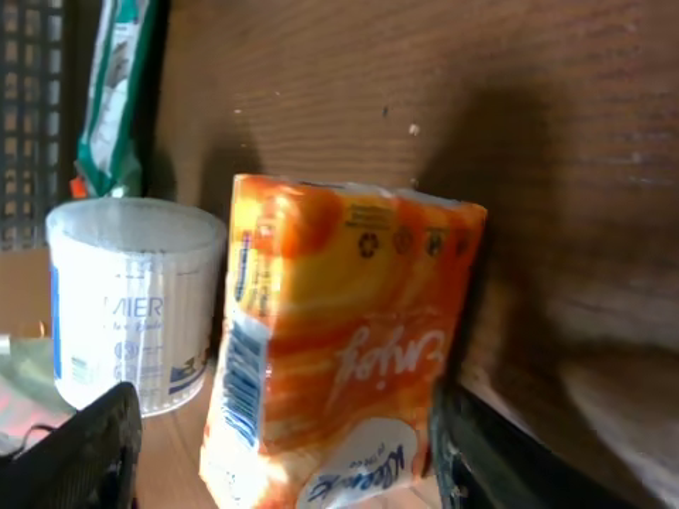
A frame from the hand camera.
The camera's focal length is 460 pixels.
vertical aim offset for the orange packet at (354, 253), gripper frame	up 3.7 centimetres
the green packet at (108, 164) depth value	33.8 centimetres
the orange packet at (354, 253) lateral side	right
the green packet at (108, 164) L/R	left
